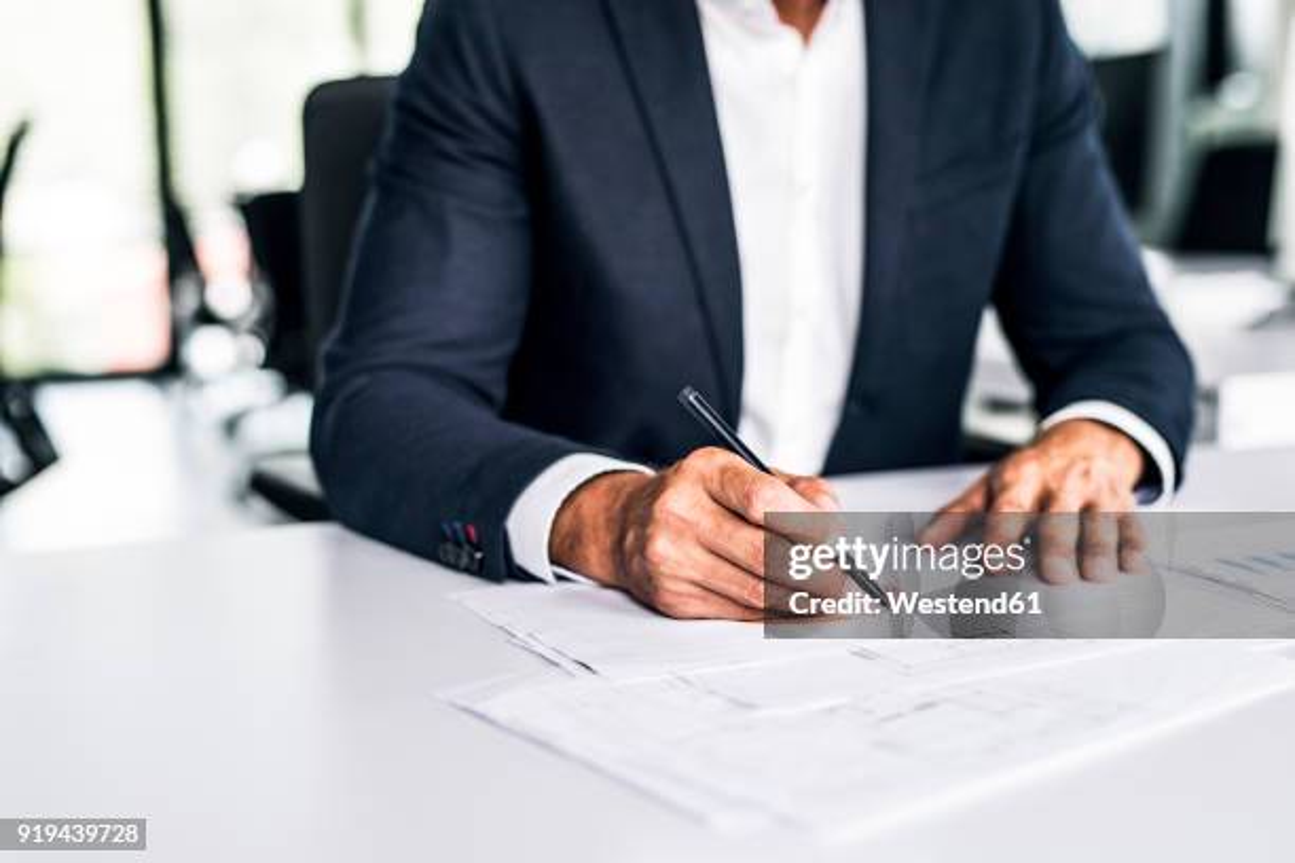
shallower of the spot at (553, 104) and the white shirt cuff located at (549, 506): the white shirt cuff located at (549, 506)
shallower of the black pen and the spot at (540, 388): the black pen
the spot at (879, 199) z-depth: 1.5m
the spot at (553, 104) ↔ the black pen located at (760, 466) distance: 0.4m
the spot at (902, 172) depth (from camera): 1.5m
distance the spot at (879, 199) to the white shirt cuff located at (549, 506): 0.5m
